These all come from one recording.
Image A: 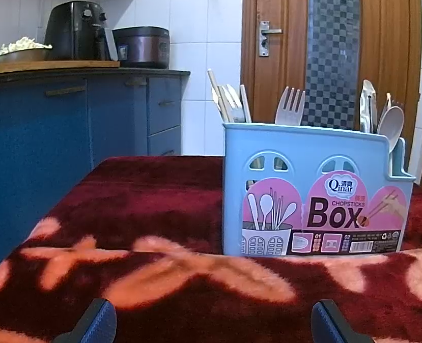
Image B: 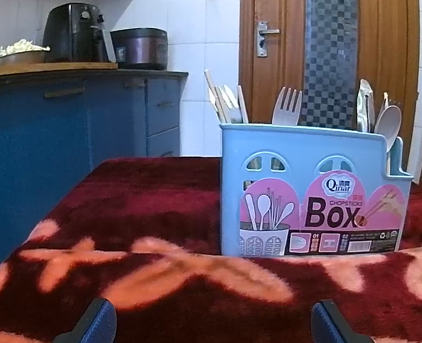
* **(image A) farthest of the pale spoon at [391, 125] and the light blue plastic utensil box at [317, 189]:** The pale spoon
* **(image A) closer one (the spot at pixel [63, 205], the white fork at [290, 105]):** The white fork at [290, 105]
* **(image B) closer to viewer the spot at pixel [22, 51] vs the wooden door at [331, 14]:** The spot at pixel [22, 51]
